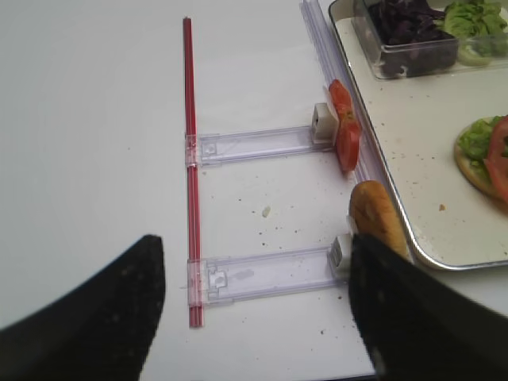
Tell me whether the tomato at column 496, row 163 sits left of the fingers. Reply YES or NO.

NO

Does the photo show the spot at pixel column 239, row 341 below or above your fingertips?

In the photo, the spot at pixel column 239, row 341 is below the fingertips.

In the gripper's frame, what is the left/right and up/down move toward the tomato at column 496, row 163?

Move the gripper 21.7cm to the right and 5.0cm down.

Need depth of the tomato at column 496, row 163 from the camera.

35.0cm from the camera.

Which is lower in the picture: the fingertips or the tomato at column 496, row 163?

The fingertips are lower in the picture.

